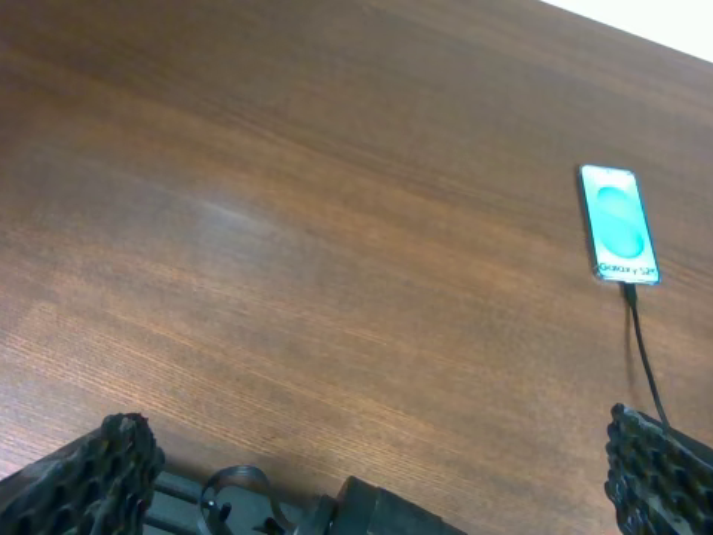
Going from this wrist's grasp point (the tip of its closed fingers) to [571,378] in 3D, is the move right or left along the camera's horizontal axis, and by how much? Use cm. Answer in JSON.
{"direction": "right", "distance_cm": 19.2}

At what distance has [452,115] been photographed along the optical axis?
562mm

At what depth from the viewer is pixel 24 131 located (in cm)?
47.8

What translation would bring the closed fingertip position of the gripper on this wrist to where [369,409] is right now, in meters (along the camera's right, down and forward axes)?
(0.006, 0.083, 0.301)

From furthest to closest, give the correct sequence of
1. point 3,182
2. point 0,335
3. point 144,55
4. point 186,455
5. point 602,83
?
point 602,83
point 144,55
point 3,182
point 0,335
point 186,455

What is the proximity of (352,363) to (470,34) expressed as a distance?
0.477 metres

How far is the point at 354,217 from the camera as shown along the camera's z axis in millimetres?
479

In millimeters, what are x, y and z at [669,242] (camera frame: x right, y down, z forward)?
(349, -27, 514)

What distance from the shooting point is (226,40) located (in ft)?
1.870

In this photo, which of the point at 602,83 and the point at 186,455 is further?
the point at 602,83

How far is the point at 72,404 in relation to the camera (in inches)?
14.70

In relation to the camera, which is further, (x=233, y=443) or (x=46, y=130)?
(x=46, y=130)

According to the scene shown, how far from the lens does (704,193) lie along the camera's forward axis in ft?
1.826

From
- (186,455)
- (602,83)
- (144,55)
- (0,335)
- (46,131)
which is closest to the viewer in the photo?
(186,455)

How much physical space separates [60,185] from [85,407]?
21.0 cm

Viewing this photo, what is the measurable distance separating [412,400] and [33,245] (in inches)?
13.70

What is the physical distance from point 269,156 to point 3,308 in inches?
10.29

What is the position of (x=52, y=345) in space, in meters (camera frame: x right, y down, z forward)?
(-0.237, 0.061, 0.391)

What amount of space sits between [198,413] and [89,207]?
0.709 feet

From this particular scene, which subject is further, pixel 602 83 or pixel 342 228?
pixel 602 83

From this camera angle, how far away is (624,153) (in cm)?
56.9

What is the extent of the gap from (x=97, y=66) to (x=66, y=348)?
31.2 cm

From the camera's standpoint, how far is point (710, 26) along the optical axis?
2.124 feet

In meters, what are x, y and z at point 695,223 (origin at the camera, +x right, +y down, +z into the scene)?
(0.395, -0.051, 0.533)

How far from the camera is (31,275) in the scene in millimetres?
414

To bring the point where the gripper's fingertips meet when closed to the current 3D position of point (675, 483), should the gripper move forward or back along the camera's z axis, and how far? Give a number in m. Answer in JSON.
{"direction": "back", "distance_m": 0.021}

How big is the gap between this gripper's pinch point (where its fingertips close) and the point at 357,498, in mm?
145
